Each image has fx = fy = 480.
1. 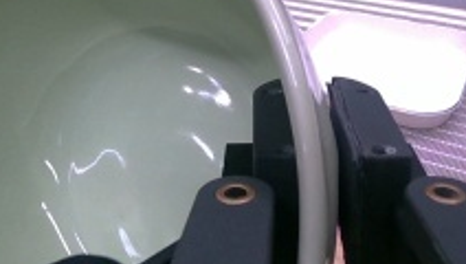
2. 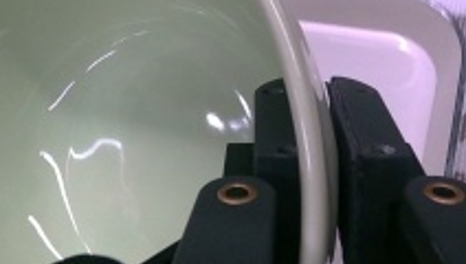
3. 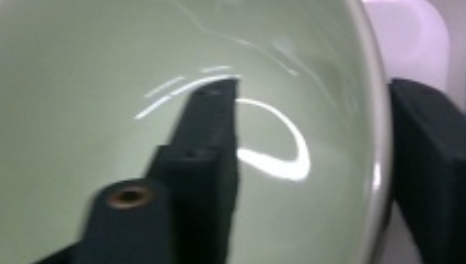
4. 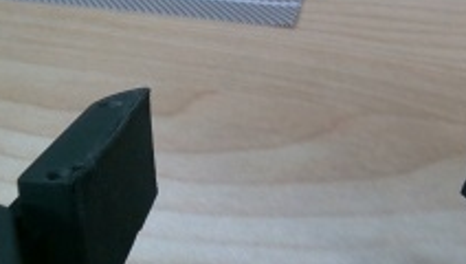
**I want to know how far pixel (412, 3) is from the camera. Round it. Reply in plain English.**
The estimated depth of pixel (412, 3) from the camera is 7 in.

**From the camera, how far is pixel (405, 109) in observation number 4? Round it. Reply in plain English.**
Pixel (405, 109) in observation number 4 sits 6 in from the camera.

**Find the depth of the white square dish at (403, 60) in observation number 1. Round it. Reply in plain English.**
The white square dish at (403, 60) in observation number 1 appears at a camera distance of 16 in.

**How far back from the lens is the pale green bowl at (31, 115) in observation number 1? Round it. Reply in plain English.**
The distance from the camera to the pale green bowl at (31, 115) in observation number 1 is 7 in.

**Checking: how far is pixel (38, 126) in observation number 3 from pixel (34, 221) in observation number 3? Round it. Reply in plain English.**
Between pixel (38, 126) in observation number 3 and pixel (34, 221) in observation number 3, the distance is 1 in.

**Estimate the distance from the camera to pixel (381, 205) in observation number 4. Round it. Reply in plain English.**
Pixel (381, 205) in observation number 4 lies at roughly 6 in from the camera.

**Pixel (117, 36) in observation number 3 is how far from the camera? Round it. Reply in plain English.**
Along the camera's viewing axis, pixel (117, 36) in observation number 3 is 5 in out.

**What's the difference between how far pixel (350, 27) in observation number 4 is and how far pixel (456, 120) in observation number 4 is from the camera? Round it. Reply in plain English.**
From the viewpoint, pixel (350, 27) in observation number 4 is farther than pixel (456, 120) in observation number 4 by approximately 1 in.

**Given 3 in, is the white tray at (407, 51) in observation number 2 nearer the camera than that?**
Nope.

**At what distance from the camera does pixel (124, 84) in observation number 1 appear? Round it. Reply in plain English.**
Relative to the camera, pixel (124, 84) in observation number 1 sits at a depth of 7 in.

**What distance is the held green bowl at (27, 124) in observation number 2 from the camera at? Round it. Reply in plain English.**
From the look of it, the held green bowl at (27, 124) in observation number 2 is 7 in from the camera.

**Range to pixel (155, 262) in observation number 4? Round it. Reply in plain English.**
Pixel (155, 262) in observation number 4 sits 6 in from the camera.

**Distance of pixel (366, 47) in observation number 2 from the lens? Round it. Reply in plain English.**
The camera is separated from pixel (366, 47) in observation number 2 by 7 in.

